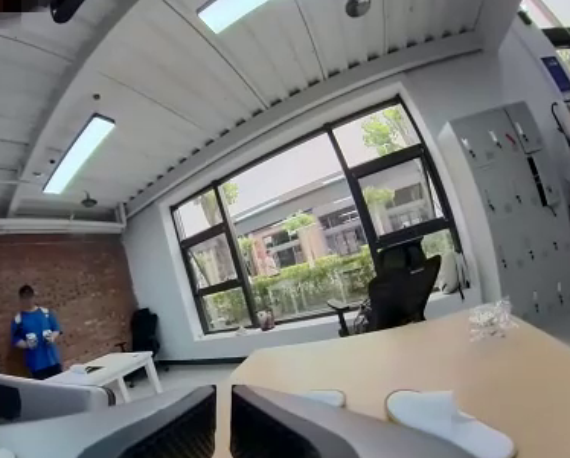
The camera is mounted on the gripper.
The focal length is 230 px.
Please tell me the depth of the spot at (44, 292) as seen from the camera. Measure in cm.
About 182.8 centimeters.
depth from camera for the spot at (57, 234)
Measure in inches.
About 89.0 inches.
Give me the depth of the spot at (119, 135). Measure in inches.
About 75.6 inches.
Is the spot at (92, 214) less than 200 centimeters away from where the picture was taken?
No.
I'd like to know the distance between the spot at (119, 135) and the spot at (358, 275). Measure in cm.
About 307.9 centimeters.
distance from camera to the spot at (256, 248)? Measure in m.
About 3.085 meters.
